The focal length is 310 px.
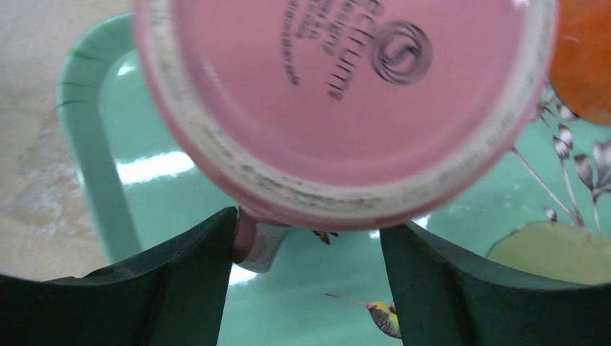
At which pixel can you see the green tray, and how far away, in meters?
(94,159), 0.164 meters

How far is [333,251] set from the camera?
7.22 inches

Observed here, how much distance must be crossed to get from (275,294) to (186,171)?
0.088 meters

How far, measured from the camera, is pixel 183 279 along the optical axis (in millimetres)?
94

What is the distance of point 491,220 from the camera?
0.185m

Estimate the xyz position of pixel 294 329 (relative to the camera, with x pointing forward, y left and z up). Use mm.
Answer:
(188, 10, -92)

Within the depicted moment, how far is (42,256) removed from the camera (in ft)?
0.586

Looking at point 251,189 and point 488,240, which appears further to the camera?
point 488,240

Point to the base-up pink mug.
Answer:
(339, 94)

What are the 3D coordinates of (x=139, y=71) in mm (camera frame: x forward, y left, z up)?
(166, 92, 57)

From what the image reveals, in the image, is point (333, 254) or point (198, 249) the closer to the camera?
point (198, 249)

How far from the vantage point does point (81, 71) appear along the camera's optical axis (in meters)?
0.158

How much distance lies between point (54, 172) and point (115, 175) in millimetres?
36

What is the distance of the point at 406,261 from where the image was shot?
118 millimetres

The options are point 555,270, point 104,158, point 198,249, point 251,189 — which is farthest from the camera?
point 555,270

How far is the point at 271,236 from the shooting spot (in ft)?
0.455

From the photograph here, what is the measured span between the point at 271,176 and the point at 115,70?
145 mm

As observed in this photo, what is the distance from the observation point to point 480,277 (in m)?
0.075

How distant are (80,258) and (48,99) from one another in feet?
0.297
